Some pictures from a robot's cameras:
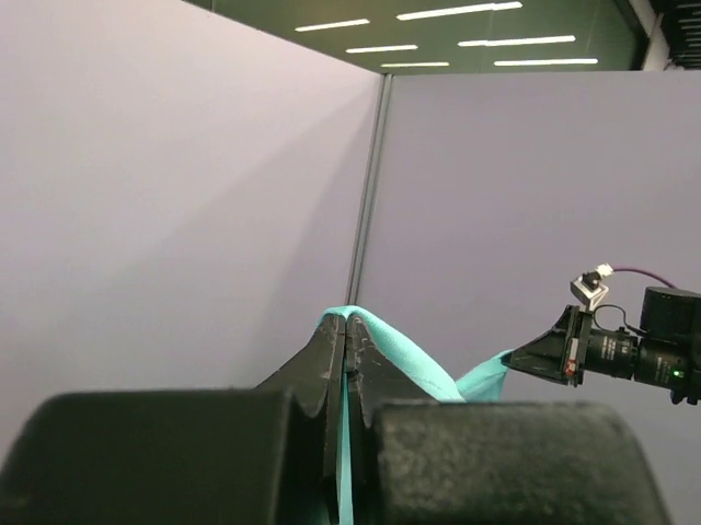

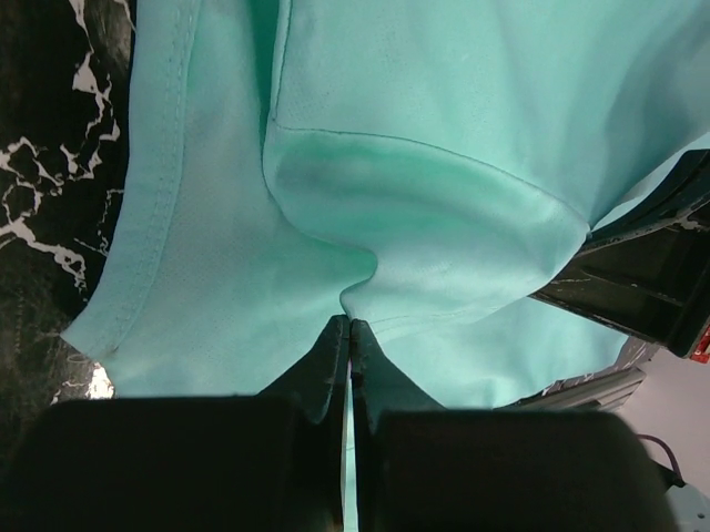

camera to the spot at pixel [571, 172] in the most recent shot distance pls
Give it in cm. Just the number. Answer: 23.2
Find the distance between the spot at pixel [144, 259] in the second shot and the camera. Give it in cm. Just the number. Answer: 13.5
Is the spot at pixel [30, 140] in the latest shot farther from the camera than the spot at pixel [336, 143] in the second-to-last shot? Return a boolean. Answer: False
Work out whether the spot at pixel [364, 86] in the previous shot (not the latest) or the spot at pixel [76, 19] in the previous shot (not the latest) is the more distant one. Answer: spot at pixel [364, 86] in the previous shot (not the latest)
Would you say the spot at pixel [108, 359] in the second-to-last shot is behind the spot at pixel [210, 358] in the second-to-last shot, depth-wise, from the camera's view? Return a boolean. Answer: False
